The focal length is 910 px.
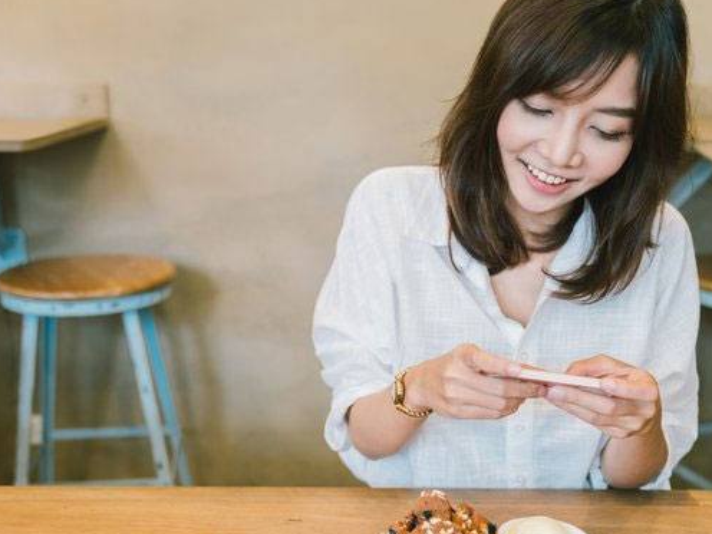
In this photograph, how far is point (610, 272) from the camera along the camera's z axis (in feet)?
4.63

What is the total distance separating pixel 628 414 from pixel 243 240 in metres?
1.89

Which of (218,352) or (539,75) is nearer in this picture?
(539,75)

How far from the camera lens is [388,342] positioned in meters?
1.46

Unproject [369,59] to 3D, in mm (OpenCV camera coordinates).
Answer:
(40, -623, 2767)

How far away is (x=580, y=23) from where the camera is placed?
1226 mm

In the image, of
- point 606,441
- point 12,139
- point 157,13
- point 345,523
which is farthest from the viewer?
point 157,13

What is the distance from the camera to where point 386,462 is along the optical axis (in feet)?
4.97

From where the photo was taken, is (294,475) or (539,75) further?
(294,475)

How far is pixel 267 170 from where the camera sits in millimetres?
2821

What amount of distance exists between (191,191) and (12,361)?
2.65ft

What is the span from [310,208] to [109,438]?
1.02m

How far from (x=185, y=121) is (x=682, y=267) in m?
1.71

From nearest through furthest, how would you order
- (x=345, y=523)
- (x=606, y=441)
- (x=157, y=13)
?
(x=345, y=523) < (x=606, y=441) < (x=157, y=13)

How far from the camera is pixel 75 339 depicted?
2.88 meters

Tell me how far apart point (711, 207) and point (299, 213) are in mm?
1289

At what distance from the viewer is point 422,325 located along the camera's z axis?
1479 millimetres

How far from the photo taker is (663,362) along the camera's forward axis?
4.73 feet

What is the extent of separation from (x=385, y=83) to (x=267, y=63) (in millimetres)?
361

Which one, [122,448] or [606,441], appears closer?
[606,441]

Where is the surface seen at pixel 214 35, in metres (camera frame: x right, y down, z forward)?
(-0.42, -0.69, 2.73)

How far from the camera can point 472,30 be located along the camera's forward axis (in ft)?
9.07

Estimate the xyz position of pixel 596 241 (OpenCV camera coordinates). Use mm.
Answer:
(377, -39, 1450)
